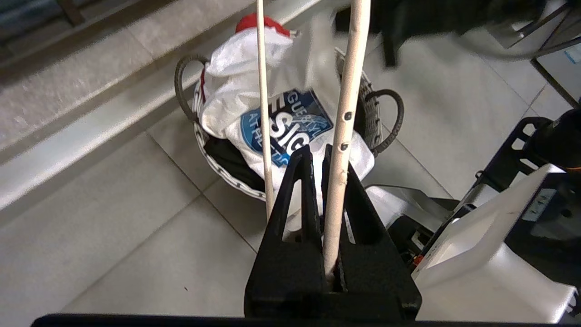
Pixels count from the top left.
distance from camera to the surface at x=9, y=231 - 689 millimeters
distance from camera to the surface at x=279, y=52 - 497 millimeters
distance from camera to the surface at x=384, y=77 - 1069 millimeters
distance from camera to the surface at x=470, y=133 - 1123 millimeters
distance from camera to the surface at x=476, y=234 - 378 millimeters
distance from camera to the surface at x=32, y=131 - 519 millimeters
